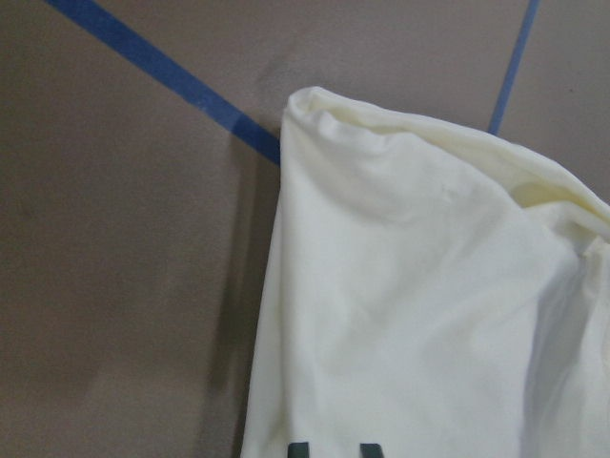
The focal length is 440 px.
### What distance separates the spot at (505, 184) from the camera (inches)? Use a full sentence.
The spot at (505, 184) has a depth from the camera of 10.8 inches.

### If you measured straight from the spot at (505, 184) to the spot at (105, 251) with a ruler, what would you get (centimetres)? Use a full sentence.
The segment joining the spot at (505, 184) and the spot at (105, 251) has a length of 23.0 centimetres.

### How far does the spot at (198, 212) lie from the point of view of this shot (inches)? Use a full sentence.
Measured from the camera, the spot at (198, 212) is 6.9 inches away.

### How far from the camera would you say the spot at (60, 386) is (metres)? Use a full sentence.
The spot at (60, 386) sits 0.149 metres from the camera.

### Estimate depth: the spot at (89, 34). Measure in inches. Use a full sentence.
The z-distance from the camera to the spot at (89, 34) is 6.0 inches.

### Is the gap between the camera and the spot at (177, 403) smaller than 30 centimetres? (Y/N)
Y.

